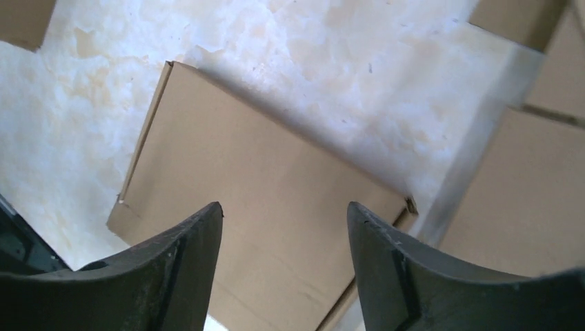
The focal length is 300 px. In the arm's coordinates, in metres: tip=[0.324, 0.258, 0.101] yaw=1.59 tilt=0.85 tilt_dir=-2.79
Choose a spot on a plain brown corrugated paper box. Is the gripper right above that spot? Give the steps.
Plain brown corrugated paper box: pixel (218, 154)
Going straight down, the gripper lands at: (315, 191)
Error right in the picture ≈ -0.073 m
Error up in the picture ≈ 0.023 m
Picture right, in the arm's axes = (cos(yaw), sin(yaw)) = (cos(1.59), sin(1.59)) = (-0.019, 1.000)
Picture up, in the arm's axes = (-sin(yaw), cos(yaw)) = (-1.000, -0.019)
Move = error right * picture right + error up * picture up = -0.073 * (-0.019, 1.000) + 0.023 * (-1.000, -0.019) = (-0.022, -0.073) m
Goal = tip + move = (0.324, 0.258) + (-0.022, -0.073) = (0.302, 0.185) m
Length of the move = sqrt((-0.022)^2 + (-0.073)^2) = 0.076 m
Lined up (within 0.02 m)? 0.076 >= 0.02, so no
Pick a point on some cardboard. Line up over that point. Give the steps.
Cardboard: pixel (25, 14)
Going straight down, the gripper lands at: (315, 191)
Error right in the picture ≈ -0.292 m
Error up in the picture ≈ 0.157 m
Picture right, in the arm's axes = (cos(yaw), sin(yaw)) = (cos(1.59), sin(1.59)) = (-0.019, 1.000)
Picture up, in the arm's axes = (-sin(yaw), cos(yaw)) = (-1.000, -0.019)
Move = error right * picture right + error up * picture up = -0.292 * (-0.019, 1.000) + 0.157 * (-1.000, -0.019) = (-0.151, -0.295) m
Goal = tip + move = (0.324, 0.258) + (-0.151, -0.295) = (0.173, -0.037) m
Length of the move = sqrt((-0.151)^2 + (-0.295)^2) = 0.331 m
Lined up before the move (within 0.02 m)? 0.331 >= 0.02, so no
